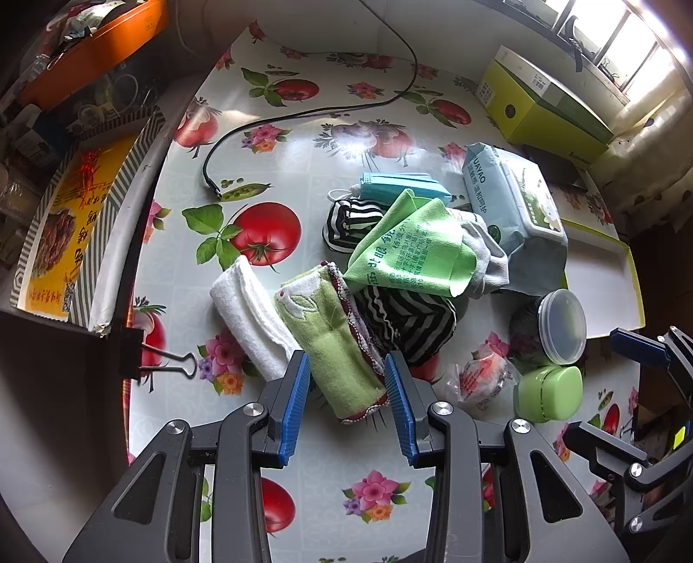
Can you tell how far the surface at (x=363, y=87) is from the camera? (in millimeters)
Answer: 324 mm
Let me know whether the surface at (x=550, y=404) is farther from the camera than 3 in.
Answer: yes
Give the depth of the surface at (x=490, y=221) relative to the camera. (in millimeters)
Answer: 230 mm
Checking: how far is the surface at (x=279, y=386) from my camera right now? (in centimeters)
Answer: 9.3 cm
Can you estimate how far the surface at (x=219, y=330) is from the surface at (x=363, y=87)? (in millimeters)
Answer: 393 mm
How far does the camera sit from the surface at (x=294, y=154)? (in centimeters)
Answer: 26.7 cm
